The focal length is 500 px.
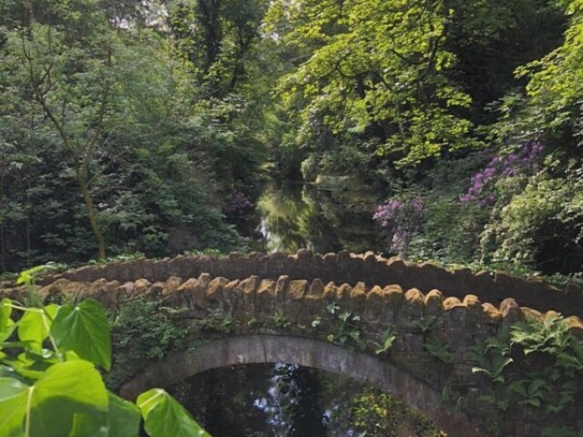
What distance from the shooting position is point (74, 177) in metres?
9.13

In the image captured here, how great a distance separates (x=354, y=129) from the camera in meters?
13.6

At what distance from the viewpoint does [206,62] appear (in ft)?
63.8

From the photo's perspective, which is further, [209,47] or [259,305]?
[209,47]

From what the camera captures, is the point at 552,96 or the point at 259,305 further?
the point at 552,96

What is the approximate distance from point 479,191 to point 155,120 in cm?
712

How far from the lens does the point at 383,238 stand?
574 inches

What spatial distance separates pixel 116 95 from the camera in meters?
10.3

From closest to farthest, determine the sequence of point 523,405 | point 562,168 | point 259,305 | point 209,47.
point 523,405 → point 259,305 → point 562,168 → point 209,47

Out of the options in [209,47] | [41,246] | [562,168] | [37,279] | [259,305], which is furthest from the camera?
[209,47]

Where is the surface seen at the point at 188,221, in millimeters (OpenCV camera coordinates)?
(-2185, 67, 10523)

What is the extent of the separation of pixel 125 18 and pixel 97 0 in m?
5.06

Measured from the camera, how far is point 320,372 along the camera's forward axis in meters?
7.57

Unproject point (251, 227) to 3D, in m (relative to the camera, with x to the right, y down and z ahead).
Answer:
(-1.44, 0.31, 18.09)

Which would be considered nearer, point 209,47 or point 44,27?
point 44,27

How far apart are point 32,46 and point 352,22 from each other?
5193 mm

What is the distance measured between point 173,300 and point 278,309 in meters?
0.98

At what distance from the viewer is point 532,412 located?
3.61 meters

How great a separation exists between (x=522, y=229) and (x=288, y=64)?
15561 mm

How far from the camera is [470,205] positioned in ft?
31.0

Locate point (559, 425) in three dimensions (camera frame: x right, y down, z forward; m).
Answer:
(1.91, 1.47, 3.54)

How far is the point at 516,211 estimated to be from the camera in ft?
23.8

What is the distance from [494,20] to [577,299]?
615 centimetres
